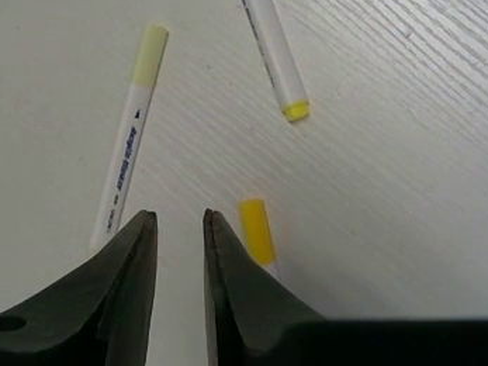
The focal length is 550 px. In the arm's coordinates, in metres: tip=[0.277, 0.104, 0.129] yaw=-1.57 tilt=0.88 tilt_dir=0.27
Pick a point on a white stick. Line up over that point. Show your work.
White stick: pixel (153, 41)
Going straight down, the gripper lands at: (265, 187)
Gap right in the image ≈ -0.056 m
Gap up in the image ≈ 0.070 m
Image right, in the arm's axes = (cos(yaw), sin(yaw)) = (cos(-1.57), sin(-1.57)) = (0.001, -1.000)
Image up, in the arm's axes = (-sin(yaw), cos(yaw)) = (1.000, 0.001)
Move = gap right × image right + gap up × image up = -0.056 × (0.001, -1.000) + 0.070 × (1.000, 0.001) = (0.070, 0.056) m
New position = tip + move = (0.277, 0.104) + (0.070, 0.056) = (0.347, 0.160) m
Distance to move = √(0.070² + 0.056²) = 0.090 m
Lined up before moving (within 0.02 m)? 0.090 ≥ 0.02, so no
